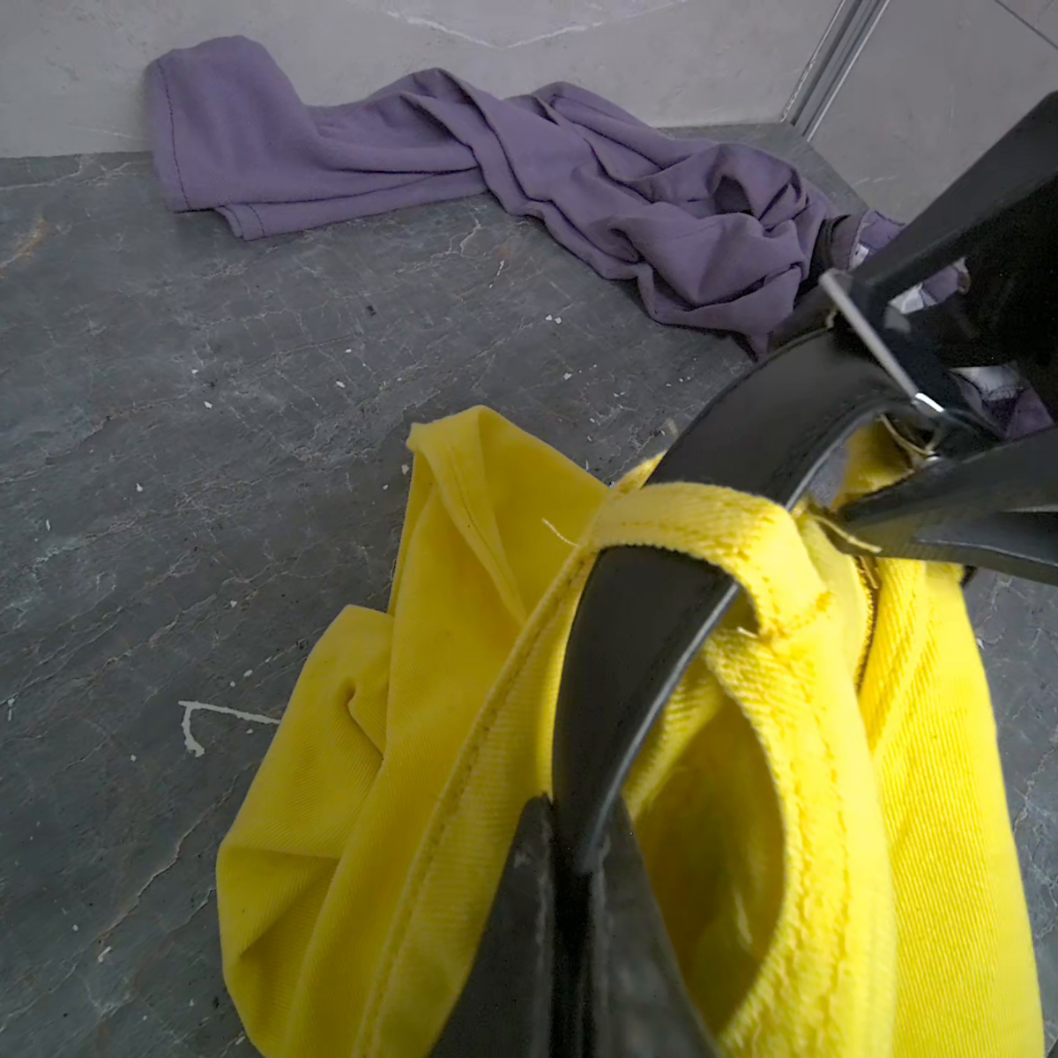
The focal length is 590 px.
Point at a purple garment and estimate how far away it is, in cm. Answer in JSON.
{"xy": [666, 218], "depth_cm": 47.8}
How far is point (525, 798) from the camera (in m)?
0.091
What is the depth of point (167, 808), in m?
0.246
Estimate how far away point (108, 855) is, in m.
0.234
